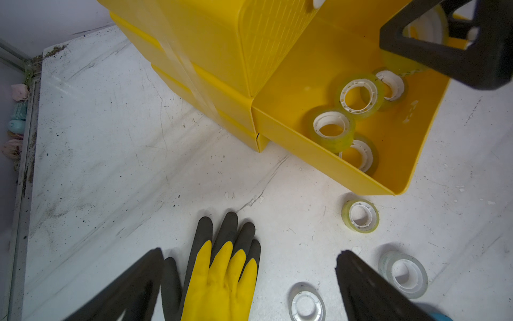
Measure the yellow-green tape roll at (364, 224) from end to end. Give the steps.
True size ~ 4.1 cm
Opposite edges: (355, 230), (365, 200)
Size in pixels = sqrt((365 - 355)**2 + (230 - 200)**2) = 32 px
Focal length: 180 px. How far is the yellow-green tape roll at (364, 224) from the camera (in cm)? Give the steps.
Depth = focal length * true size / size in pixels = 180 * 4.1 / 32 = 23.1 cm
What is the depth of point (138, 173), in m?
0.31
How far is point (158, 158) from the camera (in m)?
0.32
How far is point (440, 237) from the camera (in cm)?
24.4
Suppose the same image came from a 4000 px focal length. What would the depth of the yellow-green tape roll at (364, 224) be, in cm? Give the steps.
Depth = focal length * true size / size in pixels = 4000 * 4.1 / 32 = 512.5 cm
